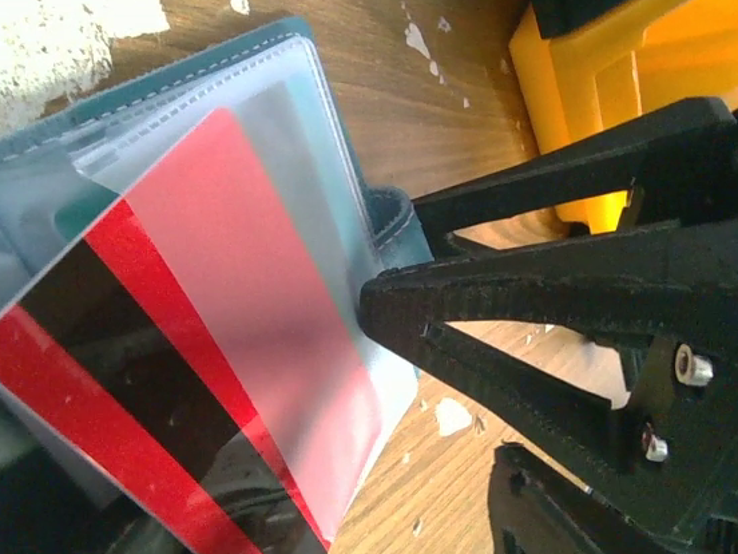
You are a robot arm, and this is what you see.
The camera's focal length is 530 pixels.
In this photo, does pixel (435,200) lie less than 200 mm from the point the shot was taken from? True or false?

true

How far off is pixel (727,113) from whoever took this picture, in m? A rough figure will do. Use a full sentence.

Pixel (727,113) is at a depth of 0.12 m.

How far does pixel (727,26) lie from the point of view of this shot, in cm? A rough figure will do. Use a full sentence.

The range from the camera to pixel (727,26) is 30 cm.

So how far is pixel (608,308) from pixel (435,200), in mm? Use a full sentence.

In the real scene, pixel (608,308) and pixel (435,200) are separated by 59 mm, point to point.

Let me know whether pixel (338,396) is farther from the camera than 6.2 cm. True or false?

true

